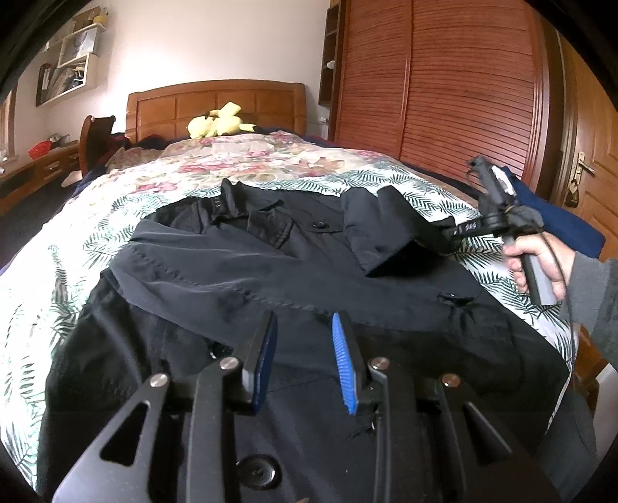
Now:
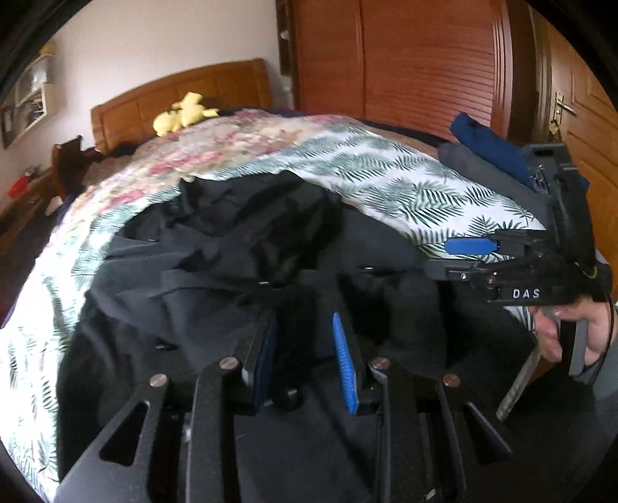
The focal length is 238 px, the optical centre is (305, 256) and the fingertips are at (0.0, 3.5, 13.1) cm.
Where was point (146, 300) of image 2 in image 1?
[189, 294]
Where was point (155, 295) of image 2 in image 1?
[204, 290]
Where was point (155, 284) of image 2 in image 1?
[200, 278]
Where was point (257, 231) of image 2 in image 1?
[314, 247]
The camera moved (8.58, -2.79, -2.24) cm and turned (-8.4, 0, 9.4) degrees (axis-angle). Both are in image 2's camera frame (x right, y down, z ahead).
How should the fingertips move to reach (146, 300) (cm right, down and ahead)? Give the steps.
Match in image 1: (189, 294)
Lens distortion: too large to triangulate
Depth by eye ~ 23.6 cm
Right of the camera ~ -19.2 cm
Down from the camera ~ 5.3 cm
Offset = (right, down, depth) - fingertips = (-19.2, 5.3, 23.6) - (0.0, 3.5, 13.1) = (-19.2, 1.8, 10.5) cm
Between the fingers? no
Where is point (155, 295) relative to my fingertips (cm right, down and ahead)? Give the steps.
Match in image 1: (204, 290)
Lens distortion: too large to triangulate
Depth by eye ~ 24.3 cm
Right of the camera ~ -18.1 cm
Down from the camera ~ 4.7 cm
Offset = (right, down, depth) - fingertips = (-18.1, 4.7, 24.3) - (0.0, 3.5, 13.1) = (-18.1, 1.2, 11.2) cm
Between the fingers? no
